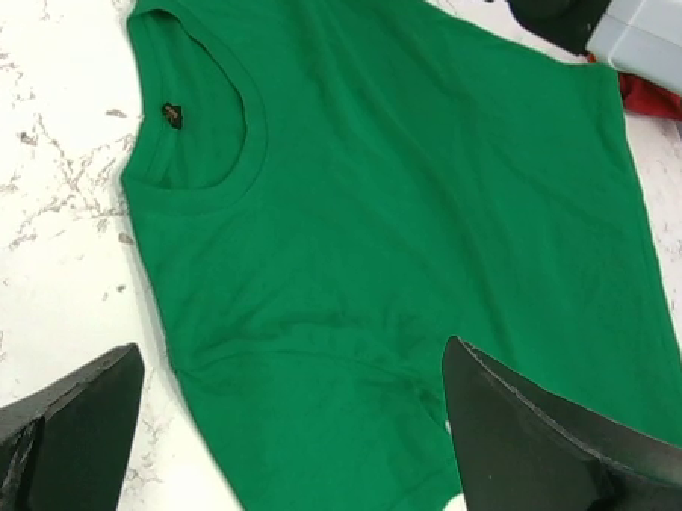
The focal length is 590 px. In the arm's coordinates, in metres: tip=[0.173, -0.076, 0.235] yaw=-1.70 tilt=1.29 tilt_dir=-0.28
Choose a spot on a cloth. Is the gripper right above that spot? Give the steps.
Cloth: at (353, 197)
Going straight down, the gripper lands at: (106, 445)
Offset right in the picture ~ 0.169 m
Offset up in the picture ~ 0.202 m
Picture right, in the arm's axes = (cos(yaw), sin(yaw)) = (cos(-1.70), sin(-1.70)) = (-0.129, -0.992)
Picture up, in the arm's axes = (-sin(yaw), cos(yaw)) = (0.992, -0.129)
Move = offset right * picture right + offset up * picture up = 0.169 * (-0.129, -0.992) + 0.202 * (0.992, -0.129) = (0.179, -0.194) m
New position = tip + move = (0.173, -0.076) + (0.179, -0.194) = (0.352, -0.270) m
Distance to move = sqrt(0.179**2 + (-0.194)**2) = 0.264 m
Lined up (within 0.02 m)? 0.264 >= 0.02, so no
